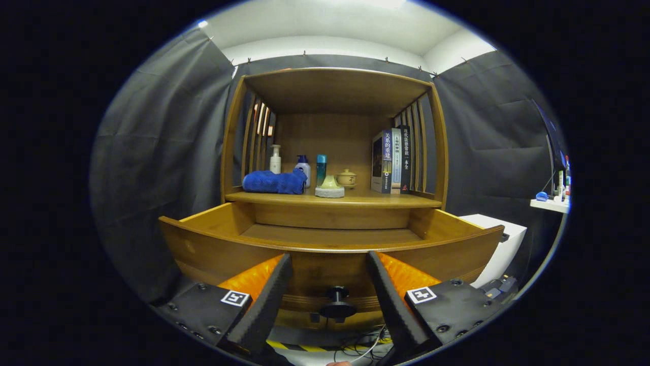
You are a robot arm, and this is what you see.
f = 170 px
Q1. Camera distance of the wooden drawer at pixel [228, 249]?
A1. about 159 millimetres

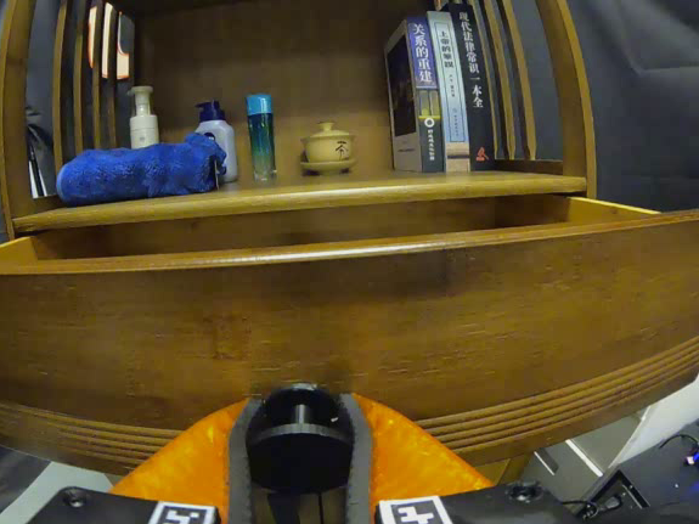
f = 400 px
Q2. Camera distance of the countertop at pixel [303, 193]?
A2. about 308 millimetres

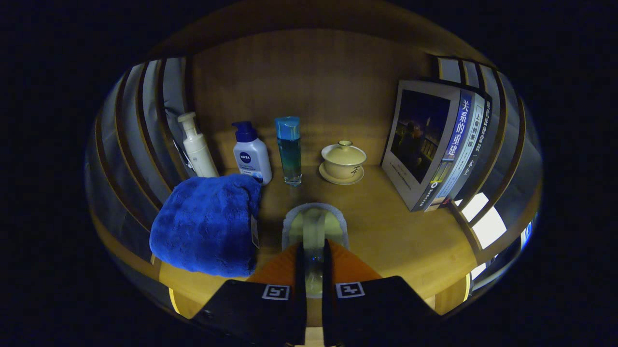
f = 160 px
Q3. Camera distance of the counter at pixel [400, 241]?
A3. about 203 millimetres

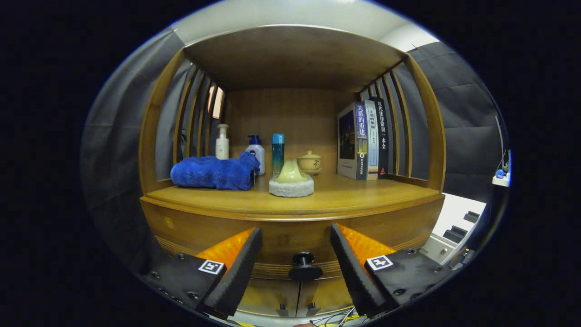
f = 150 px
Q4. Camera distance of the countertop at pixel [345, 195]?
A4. about 232 millimetres

